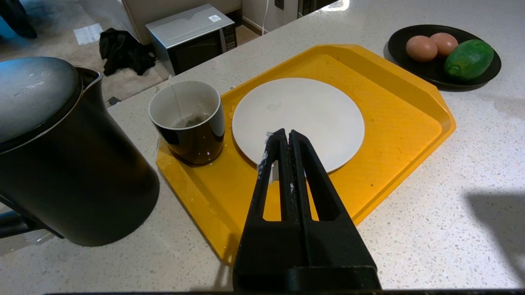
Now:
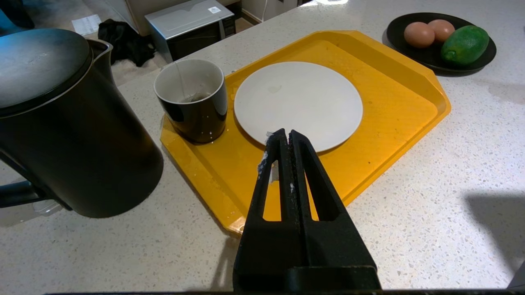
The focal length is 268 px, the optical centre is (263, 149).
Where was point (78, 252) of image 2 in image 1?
[69, 284]
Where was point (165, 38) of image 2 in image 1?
[166, 47]
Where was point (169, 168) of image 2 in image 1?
[165, 192]
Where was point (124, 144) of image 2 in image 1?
[117, 173]
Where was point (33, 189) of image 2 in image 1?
[22, 219]
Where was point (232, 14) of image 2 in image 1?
[232, 22]
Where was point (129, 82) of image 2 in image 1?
[126, 100]
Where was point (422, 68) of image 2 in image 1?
[424, 84]
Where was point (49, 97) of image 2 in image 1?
[33, 134]
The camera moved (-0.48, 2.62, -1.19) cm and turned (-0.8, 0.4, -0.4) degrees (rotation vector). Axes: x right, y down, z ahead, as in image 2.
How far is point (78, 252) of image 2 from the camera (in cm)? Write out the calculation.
In image 1: (69, 284)
Lens distortion: small
Corrected for the turn = (69, 284) rotated by (0.8, -0.4, 0.4) degrees = (67, 279)
Parallax in y = 279 - 252 = 27 px
Pixels from centre = 279 - 149 = 130 px
Depth = (focal length × move down - pixels from centre × move ahead) / parallax = (268 × 2.62 - 130 × (-1.19)) / 27 = (702.16 - (-154.7)) / 27 = 856.86 / 27 = 31.7 cm
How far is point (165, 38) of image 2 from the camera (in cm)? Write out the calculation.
In image 1: (166, 47)
Lens distortion: small
Corrected for the turn = (166, 47) rotated by (0.8, -0.4, 0.4) degrees = (164, 42)
Parallax in y = 42 - 38 = 4 px, too small to triangulate
Estimated depth ≈ 156.6 cm
